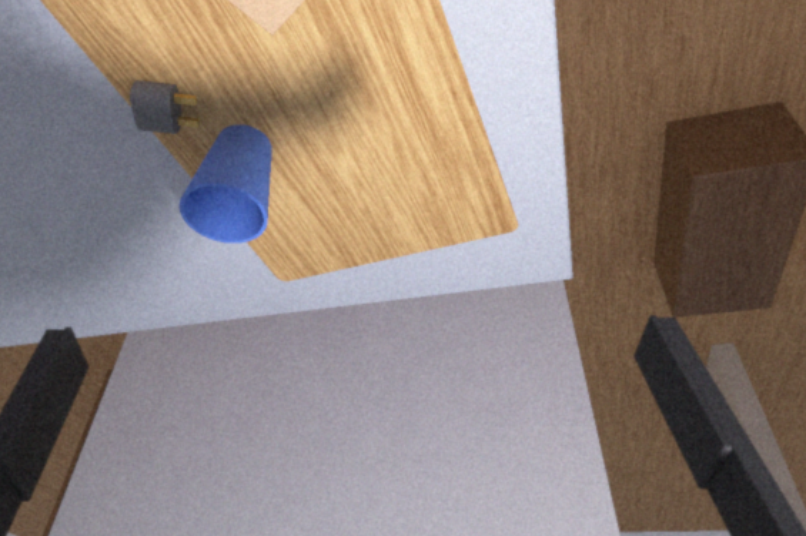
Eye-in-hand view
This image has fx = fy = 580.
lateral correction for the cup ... Left by 87 mm
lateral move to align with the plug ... Left by 146 mm
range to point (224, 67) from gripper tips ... 369 mm
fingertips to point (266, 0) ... 277 mm
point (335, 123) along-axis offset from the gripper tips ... 348 mm
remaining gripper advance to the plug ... 329 mm
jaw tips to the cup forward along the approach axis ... 292 mm
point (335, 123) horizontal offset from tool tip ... Left by 14 mm
